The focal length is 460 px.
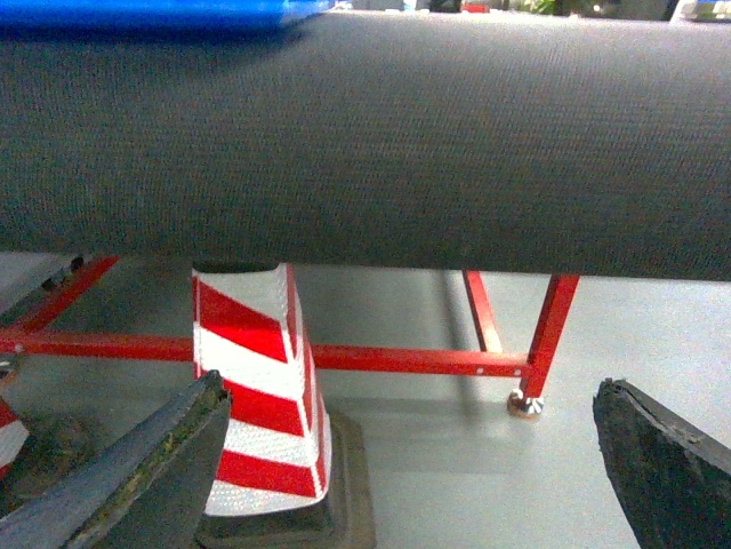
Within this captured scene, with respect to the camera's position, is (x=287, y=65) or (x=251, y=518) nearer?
(x=287, y=65)

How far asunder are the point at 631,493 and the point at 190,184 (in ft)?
0.479

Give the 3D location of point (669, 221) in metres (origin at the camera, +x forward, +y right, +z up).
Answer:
(0.154, 0.100, 0.021)

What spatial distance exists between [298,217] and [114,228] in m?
0.065

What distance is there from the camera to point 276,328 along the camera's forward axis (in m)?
0.595

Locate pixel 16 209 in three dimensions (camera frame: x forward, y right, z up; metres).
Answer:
(0.154, -0.121, 0.025)

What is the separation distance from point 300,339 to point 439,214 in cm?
52.3

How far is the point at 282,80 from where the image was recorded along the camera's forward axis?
149 millimetres

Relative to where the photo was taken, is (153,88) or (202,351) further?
(202,351)

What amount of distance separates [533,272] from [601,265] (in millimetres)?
24

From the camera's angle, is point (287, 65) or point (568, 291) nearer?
point (287, 65)

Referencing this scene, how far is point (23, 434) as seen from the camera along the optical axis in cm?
84.4

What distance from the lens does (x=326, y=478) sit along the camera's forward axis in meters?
0.753

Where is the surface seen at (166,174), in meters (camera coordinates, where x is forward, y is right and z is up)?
(0.149, -0.068, 0.036)

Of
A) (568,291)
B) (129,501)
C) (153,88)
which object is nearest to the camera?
(129,501)

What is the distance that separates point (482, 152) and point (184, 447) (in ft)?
0.394

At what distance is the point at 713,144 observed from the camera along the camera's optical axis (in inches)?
5.81

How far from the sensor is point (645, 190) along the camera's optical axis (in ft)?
0.495

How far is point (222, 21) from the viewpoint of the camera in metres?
0.142

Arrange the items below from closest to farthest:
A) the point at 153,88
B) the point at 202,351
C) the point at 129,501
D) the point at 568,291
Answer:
1. the point at 129,501
2. the point at 153,88
3. the point at 202,351
4. the point at 568,291

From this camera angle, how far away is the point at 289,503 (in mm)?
716

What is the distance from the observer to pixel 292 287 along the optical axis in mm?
638
